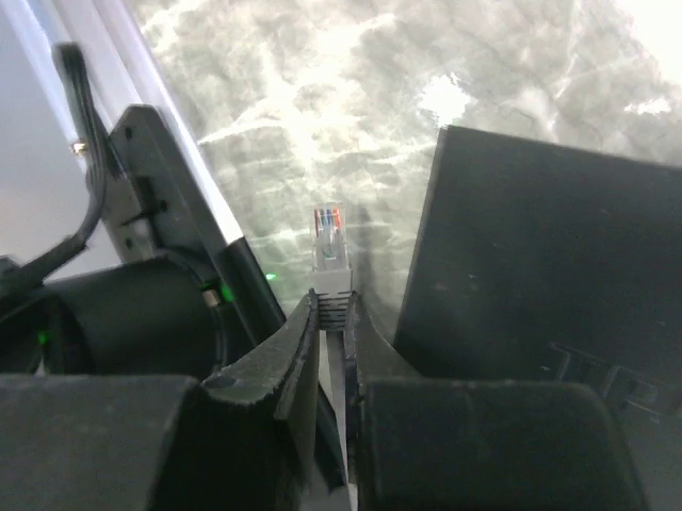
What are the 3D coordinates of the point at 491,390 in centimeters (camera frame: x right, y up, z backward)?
(1.1, -1.1, -3.3)

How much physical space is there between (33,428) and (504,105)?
0.408 feet

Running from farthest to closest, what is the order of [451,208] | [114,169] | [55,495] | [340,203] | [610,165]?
[114,169], [340,203], [451,208], [610,165], [55,495]

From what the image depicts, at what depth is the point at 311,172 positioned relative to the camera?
0.528 ft

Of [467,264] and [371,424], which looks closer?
[371,424]

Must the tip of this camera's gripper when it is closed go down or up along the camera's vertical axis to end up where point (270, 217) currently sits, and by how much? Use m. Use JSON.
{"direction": "up", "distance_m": 0.033}

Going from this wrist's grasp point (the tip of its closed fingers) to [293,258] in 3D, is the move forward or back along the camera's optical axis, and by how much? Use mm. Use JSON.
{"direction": "forward", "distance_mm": 25}

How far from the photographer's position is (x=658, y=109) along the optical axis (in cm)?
10.1

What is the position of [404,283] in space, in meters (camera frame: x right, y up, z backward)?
(0.020, -0.011, -0.149)

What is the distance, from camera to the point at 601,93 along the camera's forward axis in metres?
0.106

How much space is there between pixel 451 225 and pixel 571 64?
2.08 inches

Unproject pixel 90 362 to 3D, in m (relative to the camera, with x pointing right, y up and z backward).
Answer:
(-0.088, -0.037, -0.141)

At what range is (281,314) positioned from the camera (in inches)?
7.25

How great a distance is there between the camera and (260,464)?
0.054 metres

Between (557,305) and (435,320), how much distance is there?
3.2 cm

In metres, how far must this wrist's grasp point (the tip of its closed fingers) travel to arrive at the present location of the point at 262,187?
0.062

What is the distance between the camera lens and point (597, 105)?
4.23 inches

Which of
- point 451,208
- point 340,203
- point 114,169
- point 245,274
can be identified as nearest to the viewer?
point 451,208

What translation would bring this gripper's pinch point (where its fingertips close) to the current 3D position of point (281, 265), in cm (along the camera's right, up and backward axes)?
(-2.3, 1.3, -3.0)

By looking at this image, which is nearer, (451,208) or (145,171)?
(451,208)

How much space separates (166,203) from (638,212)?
7.16 inches

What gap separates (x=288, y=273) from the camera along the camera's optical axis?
0.583 ft

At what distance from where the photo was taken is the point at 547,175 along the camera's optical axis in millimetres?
94

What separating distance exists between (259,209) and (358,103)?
6.3 centimetres

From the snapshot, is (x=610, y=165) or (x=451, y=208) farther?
(x=451, y=208)

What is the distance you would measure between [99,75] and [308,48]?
5.45 inches

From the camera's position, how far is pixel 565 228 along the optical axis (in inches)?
3.71
